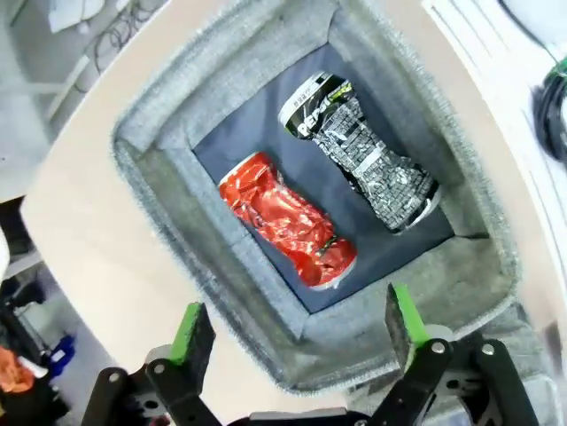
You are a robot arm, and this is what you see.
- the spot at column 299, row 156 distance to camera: 0.275 meters
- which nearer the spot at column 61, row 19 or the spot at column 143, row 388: the spot at column 143, row 388
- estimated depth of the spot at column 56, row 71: 1.274 meters
